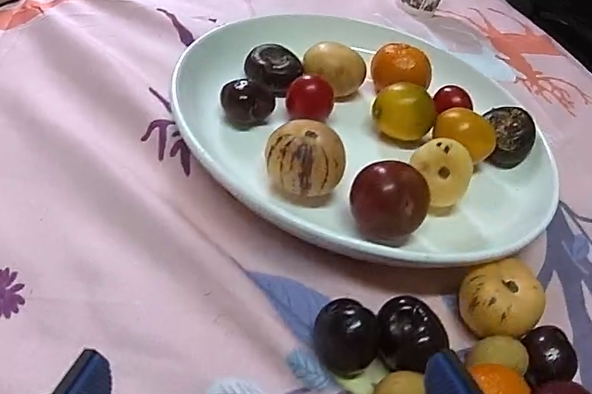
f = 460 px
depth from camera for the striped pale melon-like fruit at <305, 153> roughly 8.7 inches
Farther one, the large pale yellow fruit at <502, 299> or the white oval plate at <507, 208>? the white oval plate
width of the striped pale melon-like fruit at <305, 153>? roughly 1.6 inches
